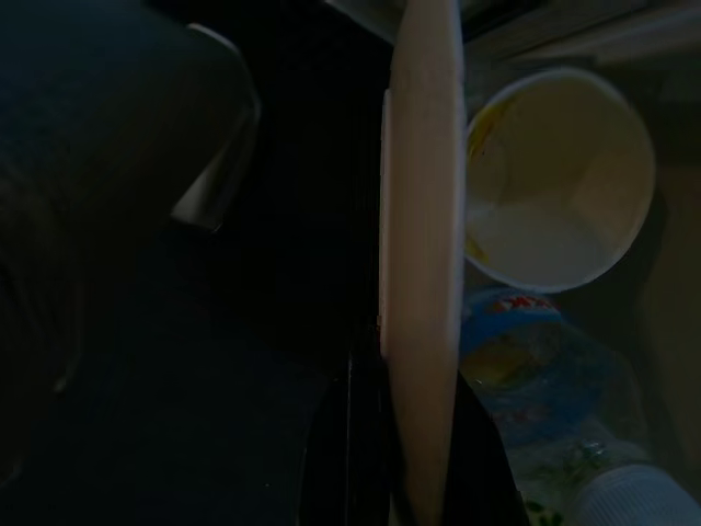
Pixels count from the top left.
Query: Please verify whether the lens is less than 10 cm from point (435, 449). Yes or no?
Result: Yes
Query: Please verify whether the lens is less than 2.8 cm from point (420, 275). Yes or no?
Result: No
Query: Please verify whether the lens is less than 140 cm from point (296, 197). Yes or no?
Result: Yes
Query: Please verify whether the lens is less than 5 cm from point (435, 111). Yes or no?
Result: No
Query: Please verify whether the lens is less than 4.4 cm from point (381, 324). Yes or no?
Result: No
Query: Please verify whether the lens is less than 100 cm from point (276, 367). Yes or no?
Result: Yes
